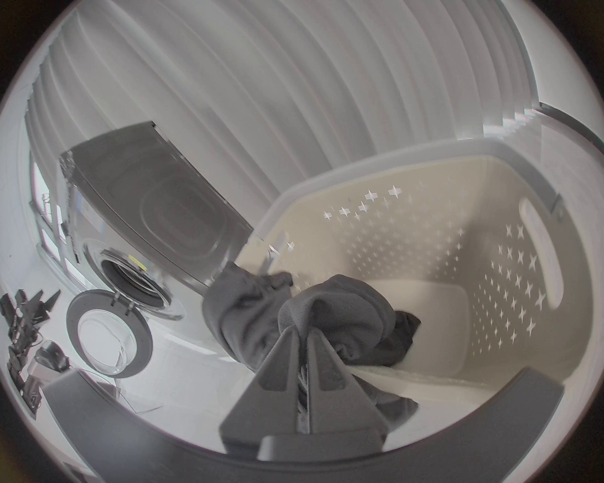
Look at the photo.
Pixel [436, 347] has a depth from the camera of 251 millimetres.
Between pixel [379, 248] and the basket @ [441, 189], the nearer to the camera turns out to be the basket @ [441, 189].
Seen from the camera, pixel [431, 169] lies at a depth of 174 millimetres.
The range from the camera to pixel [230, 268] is 207 millimetres.
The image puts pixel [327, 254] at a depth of 386 millimetres.
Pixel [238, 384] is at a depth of 459 millimetres.
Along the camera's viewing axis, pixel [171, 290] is 380 millimetres out.
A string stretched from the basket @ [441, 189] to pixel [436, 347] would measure 327 millimetres.
